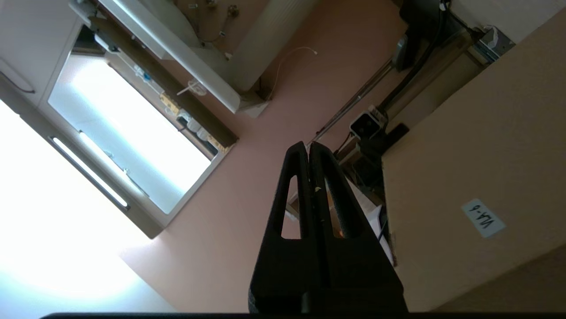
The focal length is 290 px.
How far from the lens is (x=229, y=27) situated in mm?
1402

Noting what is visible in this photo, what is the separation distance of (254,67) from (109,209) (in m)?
1.320

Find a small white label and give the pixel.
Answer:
(483, 218)

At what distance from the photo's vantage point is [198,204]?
5.469 feet

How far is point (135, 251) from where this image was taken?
1831mm

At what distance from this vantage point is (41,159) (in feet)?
5.614

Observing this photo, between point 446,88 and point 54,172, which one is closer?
point 446,88

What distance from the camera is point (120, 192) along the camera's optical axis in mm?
1715

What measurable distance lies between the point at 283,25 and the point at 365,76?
1.457ft

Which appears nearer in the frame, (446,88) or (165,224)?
(446,88)

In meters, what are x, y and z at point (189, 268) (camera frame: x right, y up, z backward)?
(-0.592, -0.671, -1.775)

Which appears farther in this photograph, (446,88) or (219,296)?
(219,296)

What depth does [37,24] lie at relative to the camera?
153.3 cm

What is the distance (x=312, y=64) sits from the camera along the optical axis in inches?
52.70

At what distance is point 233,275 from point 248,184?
1.943 ft

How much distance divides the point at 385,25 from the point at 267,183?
3.072ft

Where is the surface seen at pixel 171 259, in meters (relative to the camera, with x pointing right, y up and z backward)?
(-0.711, -0.620, -1.788)

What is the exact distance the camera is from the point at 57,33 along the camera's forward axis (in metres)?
1.526
